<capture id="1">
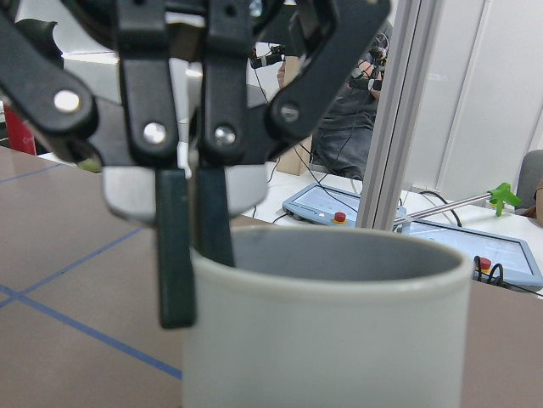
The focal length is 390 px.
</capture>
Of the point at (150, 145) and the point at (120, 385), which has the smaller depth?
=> point at (150, 145)
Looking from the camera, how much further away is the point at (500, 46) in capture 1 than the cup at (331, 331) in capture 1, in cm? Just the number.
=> 201.5
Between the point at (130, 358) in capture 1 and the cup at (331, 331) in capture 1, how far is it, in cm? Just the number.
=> 42.4
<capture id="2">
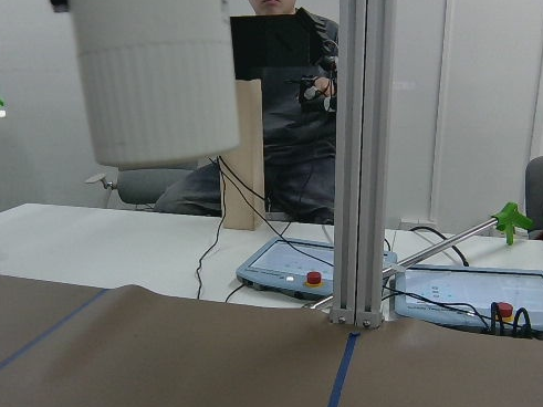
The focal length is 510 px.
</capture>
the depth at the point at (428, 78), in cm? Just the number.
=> 235.4
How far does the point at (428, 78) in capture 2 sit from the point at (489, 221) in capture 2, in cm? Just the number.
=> 137.7
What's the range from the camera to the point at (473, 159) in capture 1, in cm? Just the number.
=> 235.1
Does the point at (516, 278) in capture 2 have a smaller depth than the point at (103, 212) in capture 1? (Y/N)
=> N
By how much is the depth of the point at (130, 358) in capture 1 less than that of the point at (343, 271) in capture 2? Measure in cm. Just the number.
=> 20.8
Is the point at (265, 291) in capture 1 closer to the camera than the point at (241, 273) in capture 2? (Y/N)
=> Y
